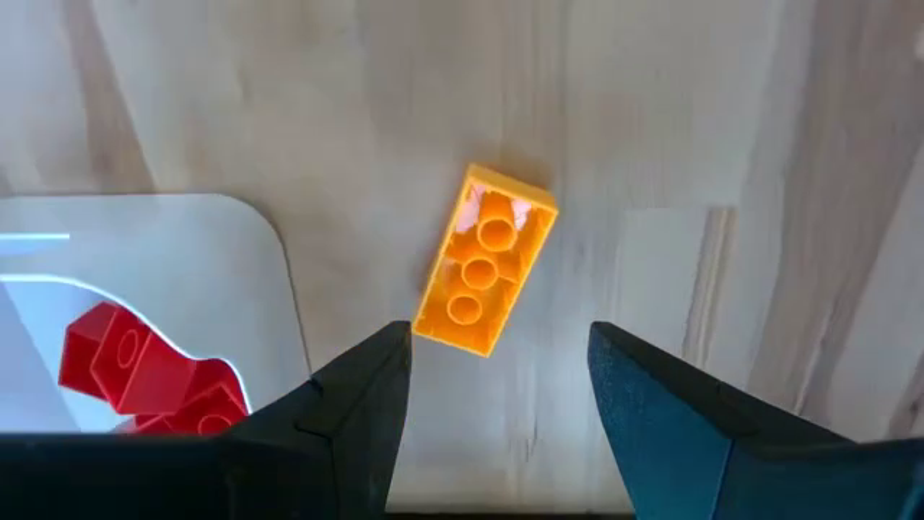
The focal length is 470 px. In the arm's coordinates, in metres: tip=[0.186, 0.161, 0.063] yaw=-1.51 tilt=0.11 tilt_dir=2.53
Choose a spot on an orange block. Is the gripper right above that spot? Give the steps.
Orange block: at (484, 260)
Going straight down, the gripper lands at: (507, 252)
Gap right in the picture ≈ -0.007 m
Gap up in the picture ≈ -0.006 m
Picture right, in the arm's axes = (cos(yaw), sin(yaw)) = (cos(-1.51), sin(-1.51)) = (0.061, -0.998)
Picture up, in the arm's axes = (-sin(yaw), cos(yaw)) = (0.998, 0.061)
Move = gap right × picture right + gap up × picture up = -0.007 × (0.061, -0.998) + (-0.006) × (0.998, 0.061) = (-0.006, 0.007) m
Target = tip + move = (0.186, 0.161) + (-0.006, 0.007) = (0.180, 0.168) m
Length of the move = √((-0.006)² + 0.007²) = 0.009 m
Lined up (within 0.02 m)? 0.009 < 0.02, so yes
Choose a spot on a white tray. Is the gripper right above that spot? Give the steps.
White tray: at (217, 230)
Going straight down, the gripper lands at: (507, 252)
Gap right in the picture ≈ -0.098 m
Gap up in the picture ≈ 0.008 m
Picture right, in the arm's axes = (cos(yaw), sin(yaw)) = (cos(-1.51), sin(-1.51)) = (0.061, -0.998)
Picture up, in the arm's axes = (-sin(yaw), cos(yaw)) = (0.998, 0.061)
Move = gap right × picture right + gap up × picture up = -0.098 × (0.061, -0.998) + 0.008 × (0.998, 0.061) = (0.002, 0.098) m
Target = tip + move = (0.186, 0.161) + (0.002, 0.098) = (0.188, 0.259) m
Length of the move = √(0.002² + 0.098²) = 0.098 m
Lined up (within 0.02 m)? 0.098 ≥ 0.02, so no
